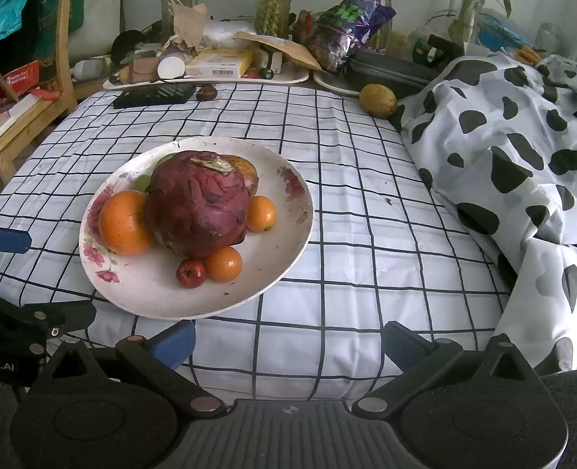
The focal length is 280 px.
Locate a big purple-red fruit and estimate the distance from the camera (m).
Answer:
(196, 206), 0.164 m

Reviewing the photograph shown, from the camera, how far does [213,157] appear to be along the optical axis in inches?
7.16

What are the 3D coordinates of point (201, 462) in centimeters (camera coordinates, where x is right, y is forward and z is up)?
(-1.5, 3.6, -3.9)

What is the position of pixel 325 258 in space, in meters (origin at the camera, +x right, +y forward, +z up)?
(0.031, 0.238, -0.020)

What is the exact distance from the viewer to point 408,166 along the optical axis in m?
0.346

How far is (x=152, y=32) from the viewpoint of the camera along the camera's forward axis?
67.0 centimetres

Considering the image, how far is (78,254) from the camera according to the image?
215 mm

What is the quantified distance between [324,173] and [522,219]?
22.0cm

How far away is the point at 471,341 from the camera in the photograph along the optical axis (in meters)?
0.197

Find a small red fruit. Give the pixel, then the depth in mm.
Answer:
(190, 273), 191 mm

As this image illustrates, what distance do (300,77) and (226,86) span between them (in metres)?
0.140

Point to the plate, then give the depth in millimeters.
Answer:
[255, 290], 184 millimeters

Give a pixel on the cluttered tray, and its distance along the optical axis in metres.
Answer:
(286, 78), 0.485 metres

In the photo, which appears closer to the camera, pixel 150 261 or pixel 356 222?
pixel 150 261

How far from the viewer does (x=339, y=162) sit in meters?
0.328

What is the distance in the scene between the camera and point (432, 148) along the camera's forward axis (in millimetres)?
333

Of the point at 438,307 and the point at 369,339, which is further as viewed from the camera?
the point at 438,307

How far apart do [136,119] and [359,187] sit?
347 mm

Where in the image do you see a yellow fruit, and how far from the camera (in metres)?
(376, 99), 0.399 metres

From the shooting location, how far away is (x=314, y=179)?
0.303 meters

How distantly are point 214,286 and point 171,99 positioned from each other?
359 millimetres

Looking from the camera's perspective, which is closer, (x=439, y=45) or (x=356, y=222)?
(x=356, y=222)

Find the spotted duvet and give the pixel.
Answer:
(502, 141)
